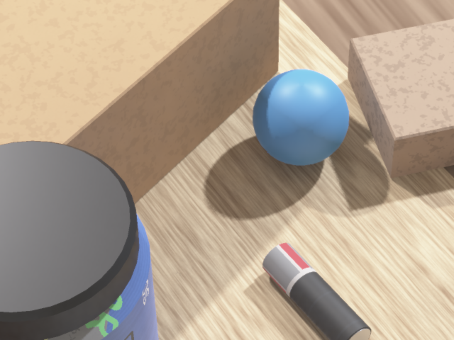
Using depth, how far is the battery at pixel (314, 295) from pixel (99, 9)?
142 mm.
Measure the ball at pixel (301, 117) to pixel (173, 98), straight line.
51 mm.
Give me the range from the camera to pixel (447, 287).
575 mm.
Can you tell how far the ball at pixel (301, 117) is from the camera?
588 mm.
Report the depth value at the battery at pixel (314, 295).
557 mm.
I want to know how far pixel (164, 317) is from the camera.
568 mm.
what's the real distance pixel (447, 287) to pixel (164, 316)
111 mm.
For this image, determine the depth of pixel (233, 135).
628 mm.
